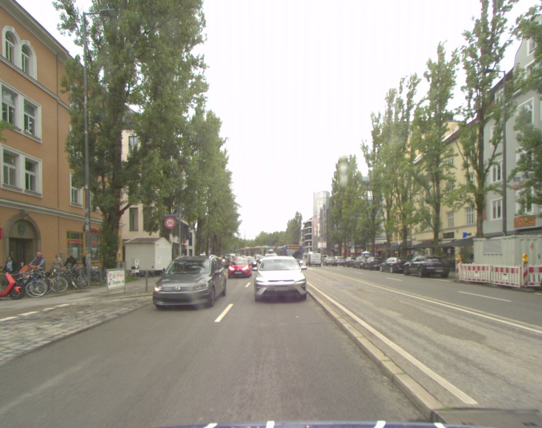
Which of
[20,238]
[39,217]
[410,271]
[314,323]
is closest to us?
[314,323]

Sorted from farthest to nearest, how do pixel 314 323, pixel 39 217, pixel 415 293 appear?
1. pixel 39 217
2. pixel 415 293
3. pixel 314 323

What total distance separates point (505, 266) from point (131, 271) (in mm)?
24057

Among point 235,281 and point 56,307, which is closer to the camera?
point 56,307

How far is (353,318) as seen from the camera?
25.5ft

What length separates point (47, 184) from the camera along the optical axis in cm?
2341

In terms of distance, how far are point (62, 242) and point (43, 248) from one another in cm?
226

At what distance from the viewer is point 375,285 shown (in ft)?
56.5

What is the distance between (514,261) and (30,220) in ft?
90.9

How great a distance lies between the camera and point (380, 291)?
44.7 feet

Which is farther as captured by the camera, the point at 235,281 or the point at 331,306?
the point at 235,281

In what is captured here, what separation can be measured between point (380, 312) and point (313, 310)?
204cm

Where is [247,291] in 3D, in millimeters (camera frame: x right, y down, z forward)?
(-1067, 3678, 15061)

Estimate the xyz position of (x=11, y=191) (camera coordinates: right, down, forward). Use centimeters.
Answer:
(-1561, -127, 2014)

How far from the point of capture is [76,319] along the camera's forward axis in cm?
856

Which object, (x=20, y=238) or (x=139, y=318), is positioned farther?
(x=20, y=238)

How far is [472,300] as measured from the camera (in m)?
11.9

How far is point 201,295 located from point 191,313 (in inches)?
26.9

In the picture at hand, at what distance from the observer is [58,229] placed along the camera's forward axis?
24148 millimetres

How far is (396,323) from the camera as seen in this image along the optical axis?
704cm

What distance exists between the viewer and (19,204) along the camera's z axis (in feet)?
66.6

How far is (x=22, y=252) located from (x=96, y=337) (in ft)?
63.2

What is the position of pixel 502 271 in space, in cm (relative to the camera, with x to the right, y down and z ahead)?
(1125, 281, 1559)
